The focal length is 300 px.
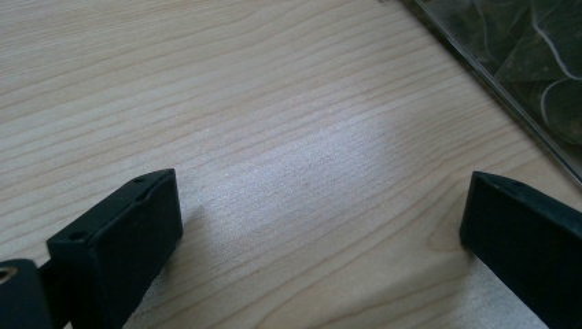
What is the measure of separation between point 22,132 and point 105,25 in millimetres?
63

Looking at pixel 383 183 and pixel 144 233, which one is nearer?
pixel 144 233

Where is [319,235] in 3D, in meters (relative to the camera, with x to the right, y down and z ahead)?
(0.009, 0.024, 0.100)

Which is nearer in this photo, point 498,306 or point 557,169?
point 498,306

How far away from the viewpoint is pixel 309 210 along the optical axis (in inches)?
4.10

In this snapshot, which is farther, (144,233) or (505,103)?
(505,103)

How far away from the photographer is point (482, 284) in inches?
3.73

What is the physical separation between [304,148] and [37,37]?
0.137 metres

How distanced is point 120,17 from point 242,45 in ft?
0.212

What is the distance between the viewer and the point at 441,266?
0.097 meters

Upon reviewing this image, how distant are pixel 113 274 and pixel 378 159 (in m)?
0.090

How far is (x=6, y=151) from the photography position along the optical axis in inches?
4.44

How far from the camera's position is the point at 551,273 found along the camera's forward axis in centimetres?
6.2

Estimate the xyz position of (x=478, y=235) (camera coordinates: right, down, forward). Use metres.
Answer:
(0.052, 0.019, 0.082)

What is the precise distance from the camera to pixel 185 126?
11.8 centimetres

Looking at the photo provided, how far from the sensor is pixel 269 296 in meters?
0.092

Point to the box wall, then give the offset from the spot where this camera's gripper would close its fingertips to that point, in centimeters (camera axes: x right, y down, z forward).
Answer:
(522, 76), offset (7.8, -4.1, -0.2)

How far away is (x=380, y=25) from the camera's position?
0.145 metres
